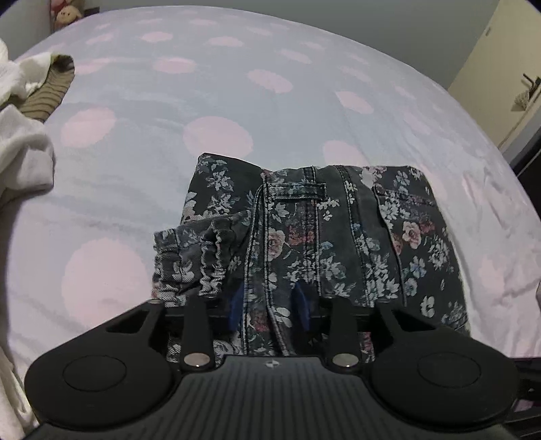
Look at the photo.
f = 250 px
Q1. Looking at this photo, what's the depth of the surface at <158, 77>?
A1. ~27.2 centimeters

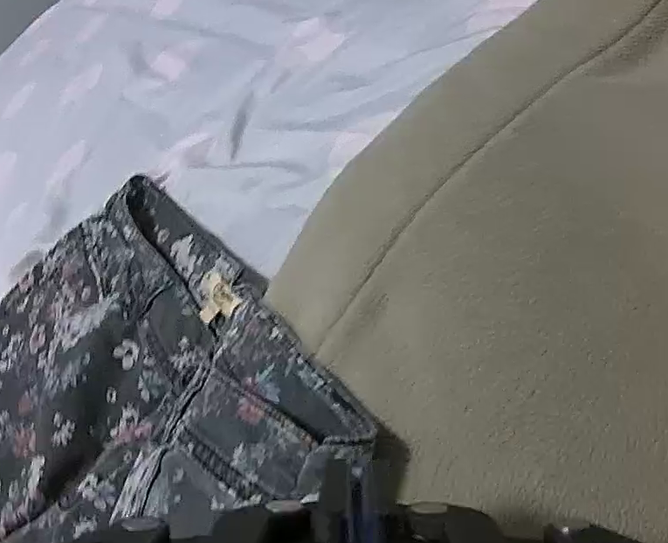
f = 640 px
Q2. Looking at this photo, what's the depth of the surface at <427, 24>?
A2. ~49.1 centimeters

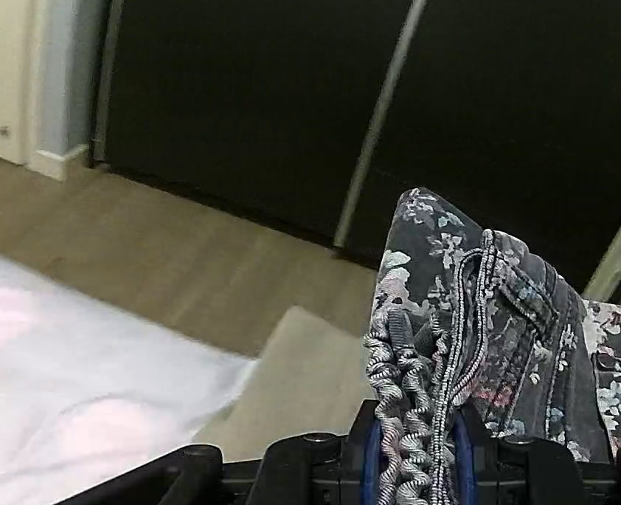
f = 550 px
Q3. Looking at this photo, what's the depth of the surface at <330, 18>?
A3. ~108.4 centimeters

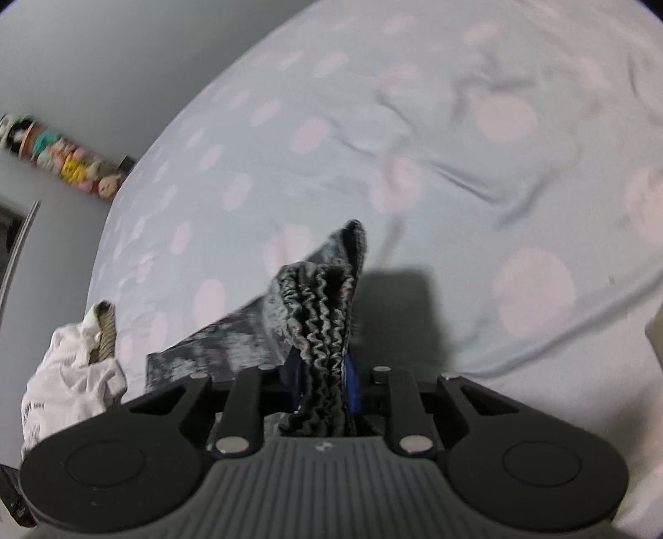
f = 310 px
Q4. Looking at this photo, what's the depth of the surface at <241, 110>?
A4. ~56.9 centimeters

